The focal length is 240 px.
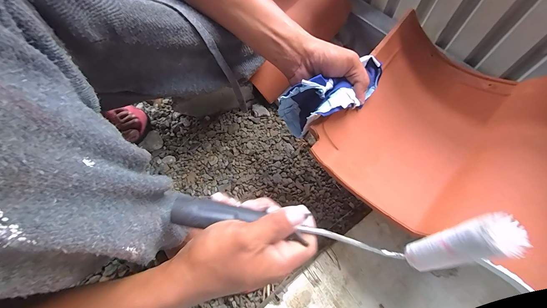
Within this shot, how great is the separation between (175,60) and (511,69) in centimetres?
53.7

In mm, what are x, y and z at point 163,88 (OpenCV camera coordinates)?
(-177, -105, 382)

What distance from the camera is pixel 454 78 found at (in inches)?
15.88

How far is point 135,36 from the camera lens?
0.28 meters

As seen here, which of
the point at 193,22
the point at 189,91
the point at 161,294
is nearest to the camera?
the point at 161,294

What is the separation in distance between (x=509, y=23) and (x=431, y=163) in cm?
30.4

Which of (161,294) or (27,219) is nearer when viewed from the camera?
(27,219)

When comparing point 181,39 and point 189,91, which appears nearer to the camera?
point 181,39

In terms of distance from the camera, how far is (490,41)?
0.44 meters

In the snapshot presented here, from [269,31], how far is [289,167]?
26.4 centimetres

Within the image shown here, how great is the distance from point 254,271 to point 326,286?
0.822 ft

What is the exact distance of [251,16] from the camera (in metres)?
0.32

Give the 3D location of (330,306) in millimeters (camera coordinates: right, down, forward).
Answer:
(89, 238, 374)

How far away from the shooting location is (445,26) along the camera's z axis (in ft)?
1.46

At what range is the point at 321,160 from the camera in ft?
1.04

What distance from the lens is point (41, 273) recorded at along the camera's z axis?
0.417 feet

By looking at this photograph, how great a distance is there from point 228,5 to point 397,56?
0.912 ft

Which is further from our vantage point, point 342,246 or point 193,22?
point 342,246

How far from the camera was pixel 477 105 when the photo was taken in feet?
1.21

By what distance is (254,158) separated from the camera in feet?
1.69

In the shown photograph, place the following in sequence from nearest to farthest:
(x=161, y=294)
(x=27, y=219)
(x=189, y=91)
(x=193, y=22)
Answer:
(x=27, y=219), (x=161, y=294), (x=193, y=22), (x=189, y=91)

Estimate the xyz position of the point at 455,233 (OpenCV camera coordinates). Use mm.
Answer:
(169, 74, 221)

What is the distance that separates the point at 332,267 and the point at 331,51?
0.33 metres
